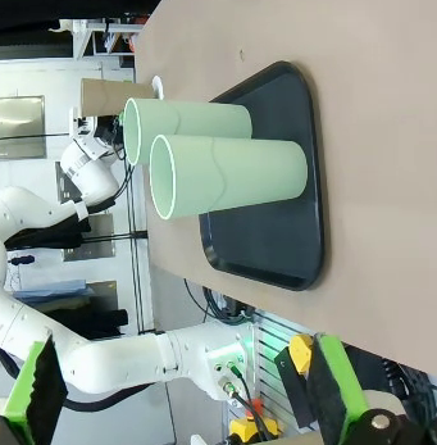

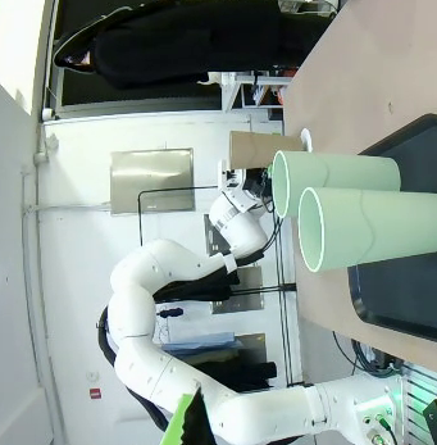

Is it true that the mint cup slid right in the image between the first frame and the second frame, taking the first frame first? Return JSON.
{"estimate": "yes"}
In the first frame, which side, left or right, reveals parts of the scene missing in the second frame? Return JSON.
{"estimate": "right"}
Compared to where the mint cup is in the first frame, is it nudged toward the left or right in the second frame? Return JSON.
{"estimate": "right"}
